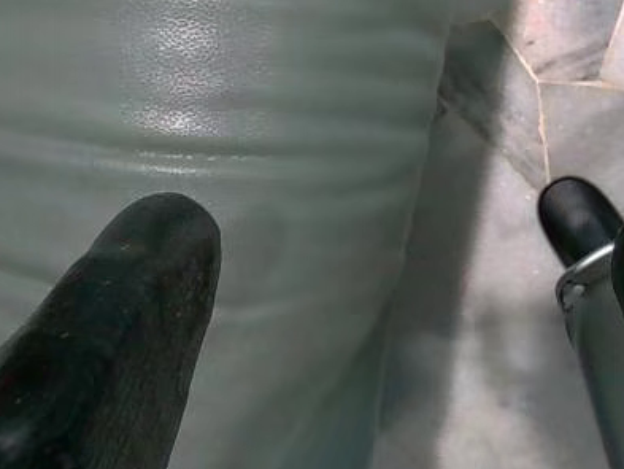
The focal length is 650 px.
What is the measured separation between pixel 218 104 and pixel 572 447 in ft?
1.907

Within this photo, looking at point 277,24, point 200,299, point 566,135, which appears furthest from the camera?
point 566,135

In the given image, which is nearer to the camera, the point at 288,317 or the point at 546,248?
the point at 288,317

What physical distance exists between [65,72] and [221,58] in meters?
0.058

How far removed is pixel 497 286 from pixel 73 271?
1.987 feet

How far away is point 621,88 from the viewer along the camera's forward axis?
0.574 metres

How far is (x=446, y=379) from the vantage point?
0.681 meters

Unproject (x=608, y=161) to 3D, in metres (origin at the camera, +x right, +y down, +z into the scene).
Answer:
(0.285, -0.069, 0.589)

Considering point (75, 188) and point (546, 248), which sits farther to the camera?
point (546, 248)

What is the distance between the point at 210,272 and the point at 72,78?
6.45 inches

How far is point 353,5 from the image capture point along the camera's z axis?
239 millimetres

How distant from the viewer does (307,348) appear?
0.273 meters

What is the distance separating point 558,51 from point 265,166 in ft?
1.486

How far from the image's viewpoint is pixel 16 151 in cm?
25.4

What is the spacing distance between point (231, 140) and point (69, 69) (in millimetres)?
64

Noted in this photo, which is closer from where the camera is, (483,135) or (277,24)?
(277,24)

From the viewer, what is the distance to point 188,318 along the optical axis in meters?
0.092

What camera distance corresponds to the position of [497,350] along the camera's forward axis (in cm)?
65.7

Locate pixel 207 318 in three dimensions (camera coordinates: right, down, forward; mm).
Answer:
(-16, 13, 105)

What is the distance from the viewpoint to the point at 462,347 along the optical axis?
66.8 centimetres

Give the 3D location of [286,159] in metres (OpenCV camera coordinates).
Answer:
(-0.009, -0.028, 0.242)

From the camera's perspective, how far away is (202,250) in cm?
9.7

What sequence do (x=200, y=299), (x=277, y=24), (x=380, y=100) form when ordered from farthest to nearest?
(x=380, y=100) → (x=277, y=24) → (x=200, y=299)
